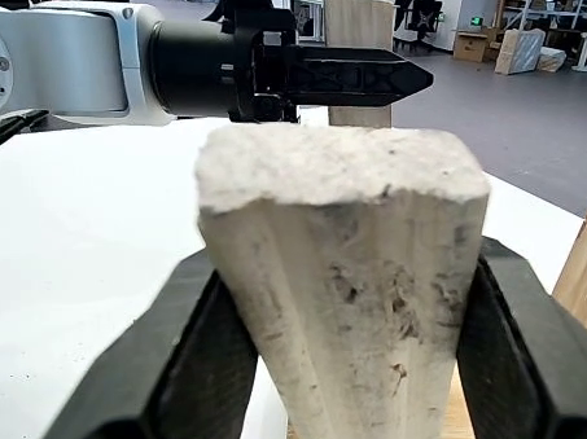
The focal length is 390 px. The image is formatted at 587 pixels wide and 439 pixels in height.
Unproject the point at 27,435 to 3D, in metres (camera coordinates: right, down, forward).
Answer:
(-0.161, 0.132, 0.264)

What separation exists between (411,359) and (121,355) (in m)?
0.05

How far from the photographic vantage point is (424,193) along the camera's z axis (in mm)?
59

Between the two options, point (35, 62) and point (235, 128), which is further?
point (35, 62)

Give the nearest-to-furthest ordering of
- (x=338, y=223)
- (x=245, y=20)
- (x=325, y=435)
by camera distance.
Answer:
(x=338, y=223) → (x=325, y=435) → (x=245, y=20)

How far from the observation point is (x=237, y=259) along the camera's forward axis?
68 mm

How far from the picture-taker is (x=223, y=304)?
77 millimetres

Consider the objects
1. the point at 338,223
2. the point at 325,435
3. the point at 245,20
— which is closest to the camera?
the point at 338,223

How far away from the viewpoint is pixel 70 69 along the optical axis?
0.21 meters

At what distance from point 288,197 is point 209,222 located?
0.043 ft

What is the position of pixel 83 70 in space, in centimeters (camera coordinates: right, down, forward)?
(-10.2, -7.4, 20.9)

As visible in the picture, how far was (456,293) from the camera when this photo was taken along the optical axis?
0.07m

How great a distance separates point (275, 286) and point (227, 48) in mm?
167

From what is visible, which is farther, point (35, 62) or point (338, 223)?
point (35, 62)

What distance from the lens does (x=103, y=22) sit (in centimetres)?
20.4

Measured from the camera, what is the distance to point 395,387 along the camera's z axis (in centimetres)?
8.6

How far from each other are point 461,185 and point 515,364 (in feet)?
0.10

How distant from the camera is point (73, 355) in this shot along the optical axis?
0.31m

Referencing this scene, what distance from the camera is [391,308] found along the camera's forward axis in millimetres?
72

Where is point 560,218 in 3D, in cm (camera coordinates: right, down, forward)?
(33.4, -0.1, 45.6)

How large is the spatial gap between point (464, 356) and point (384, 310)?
0.92 inches

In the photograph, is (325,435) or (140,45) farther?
(140,45)

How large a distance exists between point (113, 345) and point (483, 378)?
6.4 cm
